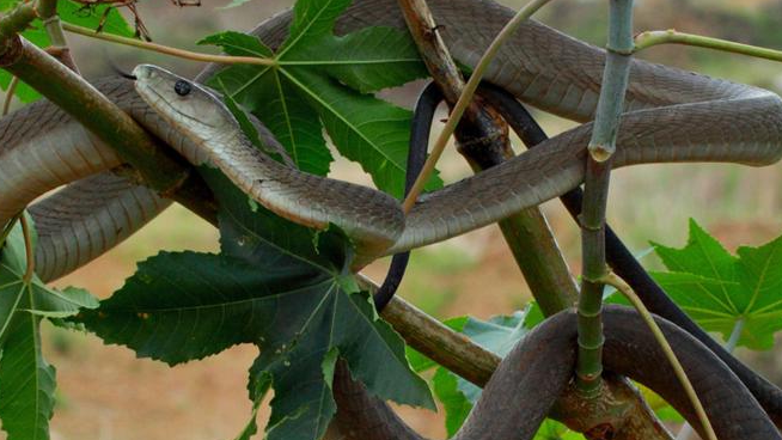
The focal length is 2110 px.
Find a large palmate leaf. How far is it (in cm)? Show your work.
Location: (285, 329)
Endpoints: (207, 172), (328, 421)
Size in pixels = sqrt((328 - 207)**2 + (421 - 172)**2) = 277 px
Physical size ~ 13.9 cm
Distance = focal length * physical size / size in pixels = 2110 * 13.9 / 277 = 105.9 cm
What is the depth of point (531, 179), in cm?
124.4
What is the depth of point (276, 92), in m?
1.242
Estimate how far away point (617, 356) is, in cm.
123.1
